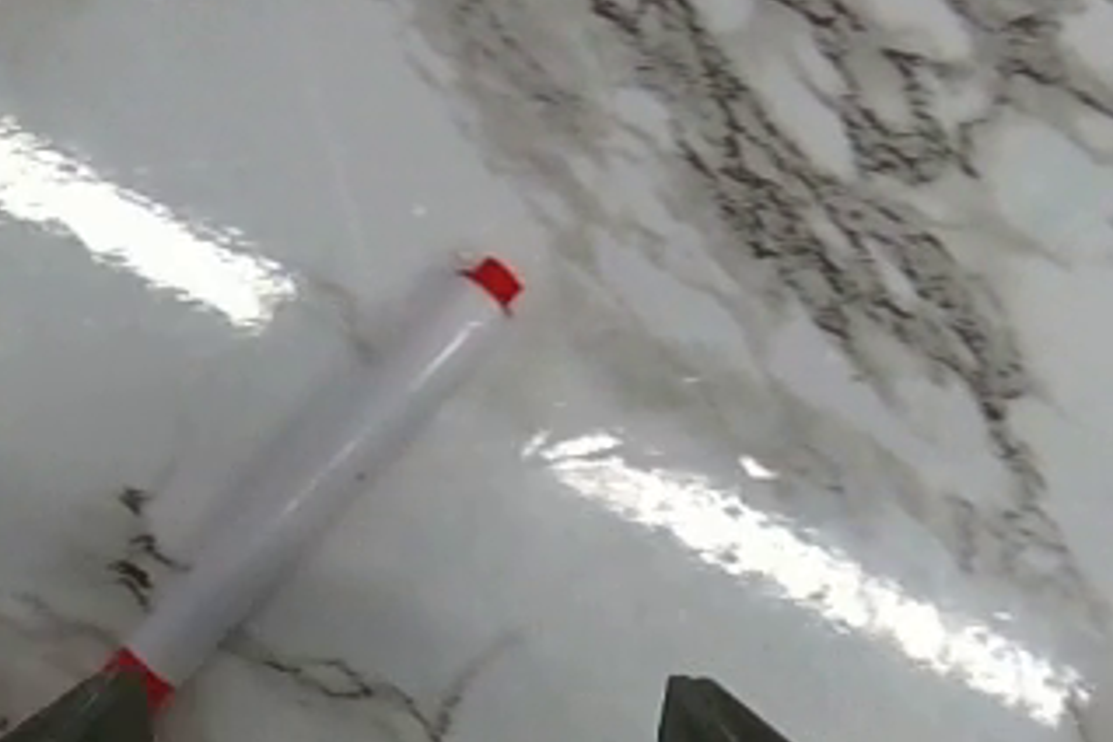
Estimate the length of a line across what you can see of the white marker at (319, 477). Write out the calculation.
Actual size ≈ 1.3 cm
Endpoints: (277, 438), (346, 502)
Size in pixels = √((346 - 277)² + (502 - 438)²) = 94 px
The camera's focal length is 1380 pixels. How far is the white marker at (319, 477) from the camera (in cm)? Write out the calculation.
Distance = focal length · actual size / size in pixels = 1380 · 1.3 / 94 = 19.1 cm
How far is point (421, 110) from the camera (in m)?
0.187
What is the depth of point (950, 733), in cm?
21.6
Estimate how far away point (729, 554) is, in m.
0.204
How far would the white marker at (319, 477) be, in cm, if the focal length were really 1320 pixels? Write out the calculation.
Distance = focal length · actual size / size in pixels = 1320 · 1.3 / 94 = 18.3 cm
